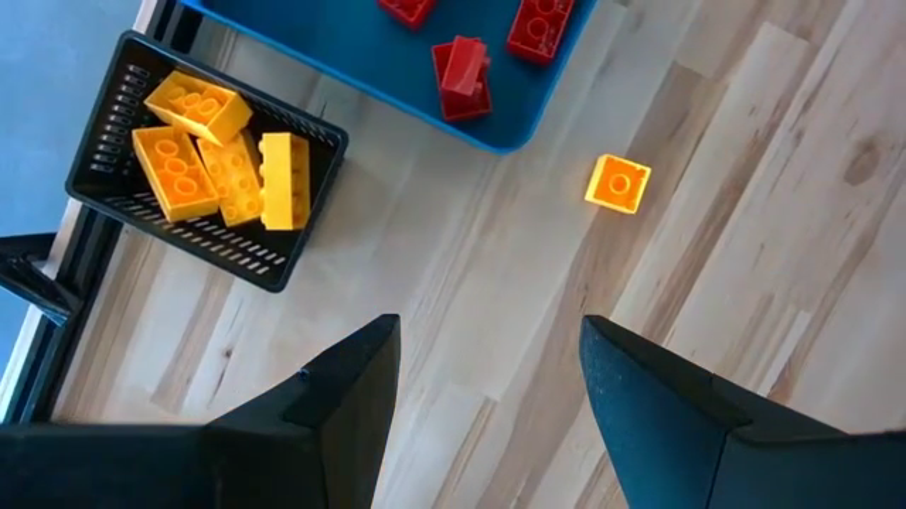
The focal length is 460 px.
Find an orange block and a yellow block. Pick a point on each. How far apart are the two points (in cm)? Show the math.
Orange block: at (617, 183), depth ≈ 31.5 cm
Yellow block: at (285, 147), depth ≈ 30.4 cm
Offset across the image ≈ 22.6 cm
Depth offset = 31.5 - 30.4 = 1.1 cm
Distance = √(offset across the image² + depth offset²) = √(22.6² + 1.1²) = 22.6 cm
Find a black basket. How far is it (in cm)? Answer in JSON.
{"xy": [256, 253], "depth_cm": 32.5}
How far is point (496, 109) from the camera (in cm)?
32.7
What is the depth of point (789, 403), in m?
0.343
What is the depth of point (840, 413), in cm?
34.3
